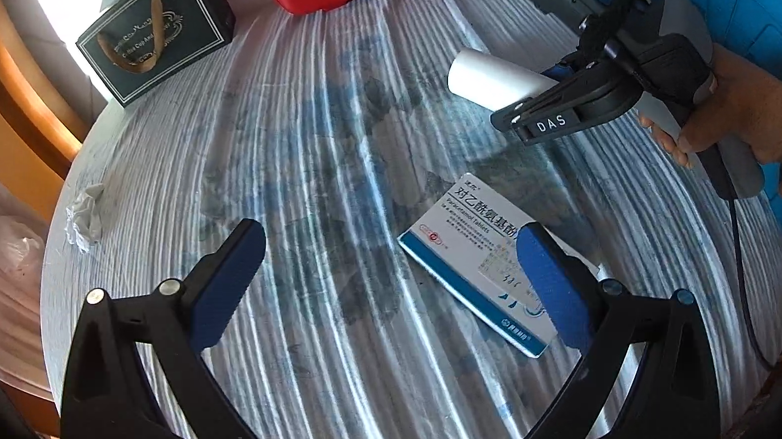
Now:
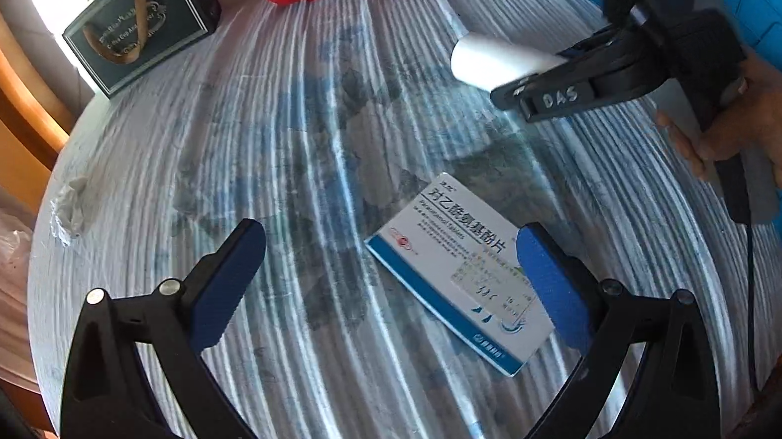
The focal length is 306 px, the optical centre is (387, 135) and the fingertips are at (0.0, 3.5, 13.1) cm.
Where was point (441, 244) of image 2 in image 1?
[468, 237]
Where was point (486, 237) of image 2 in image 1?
[509, 230]
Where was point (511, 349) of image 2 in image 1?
[535, 332]
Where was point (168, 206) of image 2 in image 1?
[195, 211]
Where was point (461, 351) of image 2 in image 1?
[488, 338]
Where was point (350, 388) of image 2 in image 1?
[385, 378]
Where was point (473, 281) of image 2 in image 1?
[499, 270]
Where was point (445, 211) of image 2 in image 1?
[470, 207]
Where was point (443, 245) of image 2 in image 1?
[470, 239]
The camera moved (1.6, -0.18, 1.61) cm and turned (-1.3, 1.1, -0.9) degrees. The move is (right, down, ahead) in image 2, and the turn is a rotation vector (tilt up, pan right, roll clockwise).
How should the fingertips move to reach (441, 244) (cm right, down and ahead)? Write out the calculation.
Match in image 1: (468, 237)
Lens distortion: too large to triangulate
Depth ≈ 17.2 cm
Right of the camera ≈ 3.2 cm
Down from the camera ≈ 6.5 cm
Offset = (right, down, depth) − fingertips = (3.2, 6.5, 17.2) − (0.0, 3.5, 13.1) = (3.2, 3.0, 4.1) cm
Between the fingers? no
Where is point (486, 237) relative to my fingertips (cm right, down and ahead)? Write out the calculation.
Match in image 1: (509, 230)
Lens distortion: too large to triangulate
Depth ≈ 16.9 cm
Right of the camera ≈ 5.9 cm
Down from the camera ≈ 6.1 cm
Offset = (right, down, depth) − fingertips = (5.9, 6.1, 16.9) − (0.0, 3.5, 13.1) = (5.9, 2.6, 3.8) cm
Between the fingers? no
